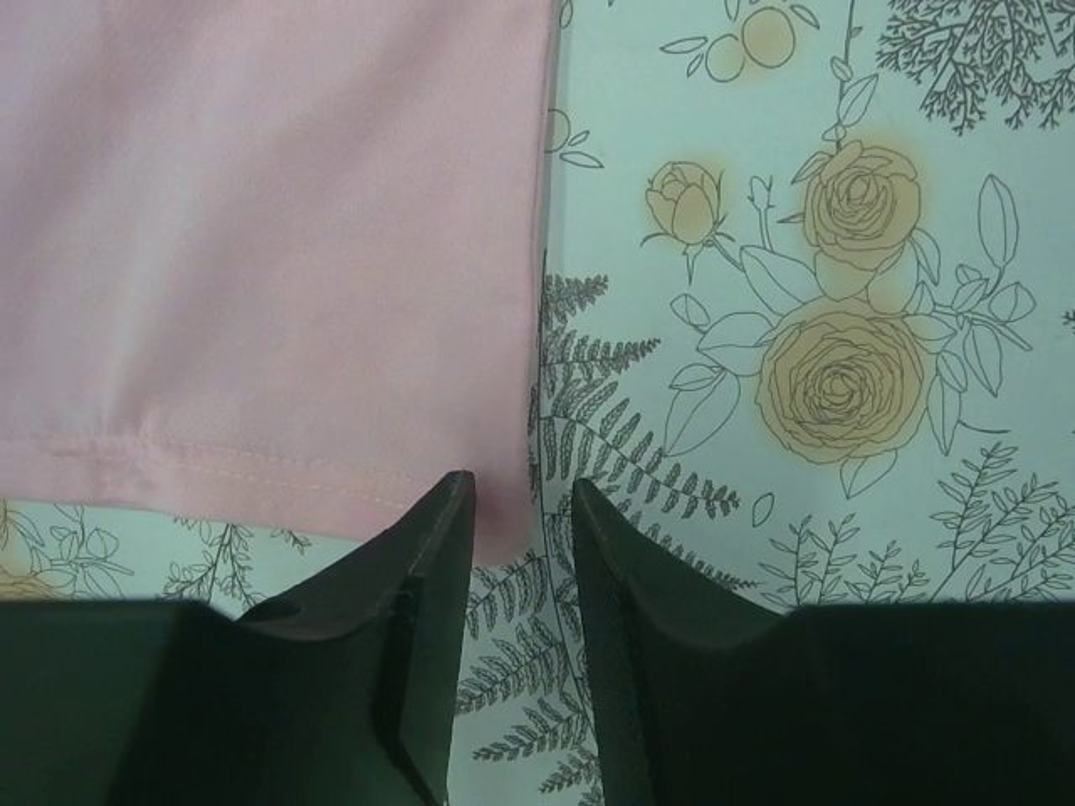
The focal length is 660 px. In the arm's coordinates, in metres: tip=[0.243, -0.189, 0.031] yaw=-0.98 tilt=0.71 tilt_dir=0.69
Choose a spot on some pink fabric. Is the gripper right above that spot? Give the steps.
Pink fabric: pixel (271, 200)
Going straight down, the gripper lands at: (524, 468)
Offset right in the picture ~ -0.062 m
Offset up in the picture ~ 0.066 m
Picture right, in the arm's axes = (cos(yaw), sin(yaw)) = (cos(-0.98), sin(-0.98)) = (0.557, -0.830)
Picture up, in the arm's axes = (-sin(yaw), cos(yaw)) = (0.830, 0.557)
Move = offset right * picture right + offset up * picture up = -0.062 * (0.557, -0.830) + 0.066 * (0.830, 0.557) = (0.020, 0.088) m
Target = tip + move = (0.243, -0.189) + (0.020, 0.088) = (0.263, -0.101) m
Distance to move = sqrt(0.020**2 + 0.088**2) = 0.090 m
Lined up (within 0.02 m)? 0.090 >= 0.02, so no
